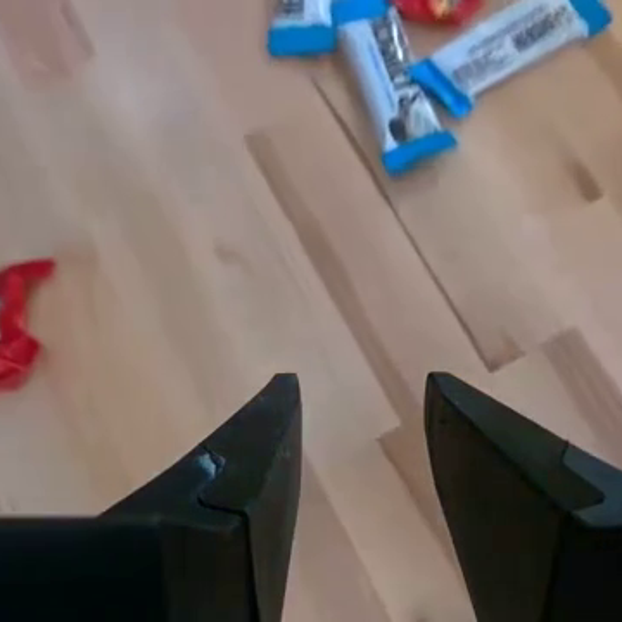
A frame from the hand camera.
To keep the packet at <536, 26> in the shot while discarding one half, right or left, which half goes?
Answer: Left
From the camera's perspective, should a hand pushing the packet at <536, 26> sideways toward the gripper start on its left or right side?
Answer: Right
